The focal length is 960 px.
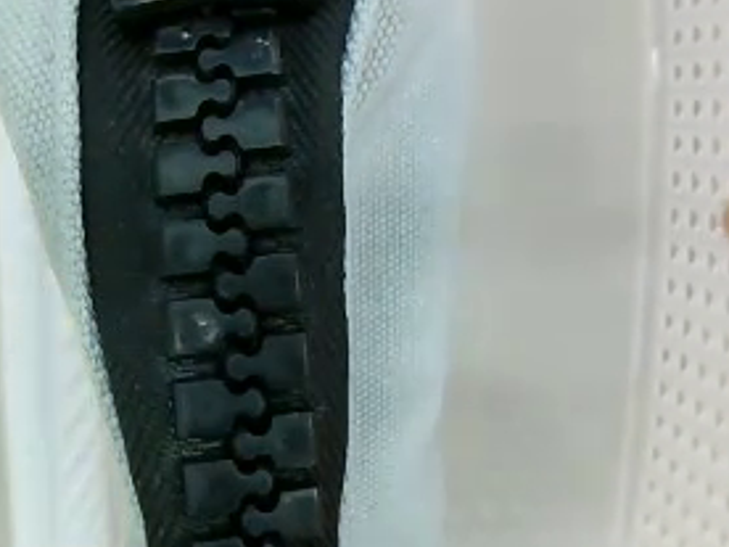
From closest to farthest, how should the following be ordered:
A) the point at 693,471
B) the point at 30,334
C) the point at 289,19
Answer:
the point at 289,19 < the point at 30,334 < the point at 693,471

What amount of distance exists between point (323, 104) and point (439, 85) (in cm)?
2.3

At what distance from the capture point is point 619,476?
335 millimetres

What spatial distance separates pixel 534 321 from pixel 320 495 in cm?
23.9

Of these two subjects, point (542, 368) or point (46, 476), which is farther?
point (542, 368)

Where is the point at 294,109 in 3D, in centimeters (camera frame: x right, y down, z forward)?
(-0.7, -1.6, 9.3)

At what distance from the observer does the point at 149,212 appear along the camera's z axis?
91 millimetres

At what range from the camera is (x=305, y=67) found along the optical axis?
0.312ft

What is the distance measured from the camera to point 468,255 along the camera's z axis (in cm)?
31.8

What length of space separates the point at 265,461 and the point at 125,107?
37mm

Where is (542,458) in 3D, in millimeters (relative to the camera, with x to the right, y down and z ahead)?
(64, 64, 331)

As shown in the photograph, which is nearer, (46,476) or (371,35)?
(371,35)

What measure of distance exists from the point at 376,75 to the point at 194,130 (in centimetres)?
2.4

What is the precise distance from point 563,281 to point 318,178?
0.240 m

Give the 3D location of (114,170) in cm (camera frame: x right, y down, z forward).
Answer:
(-2.4, -1.0, 9.2)

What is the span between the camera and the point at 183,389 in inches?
3.50

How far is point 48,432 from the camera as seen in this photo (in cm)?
23.4

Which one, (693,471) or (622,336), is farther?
(622,336)

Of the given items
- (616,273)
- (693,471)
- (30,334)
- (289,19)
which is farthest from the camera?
(616,273)

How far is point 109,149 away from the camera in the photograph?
92 mm

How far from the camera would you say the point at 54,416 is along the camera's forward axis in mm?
239

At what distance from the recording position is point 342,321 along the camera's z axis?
99mm

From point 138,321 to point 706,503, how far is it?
0.251 metres
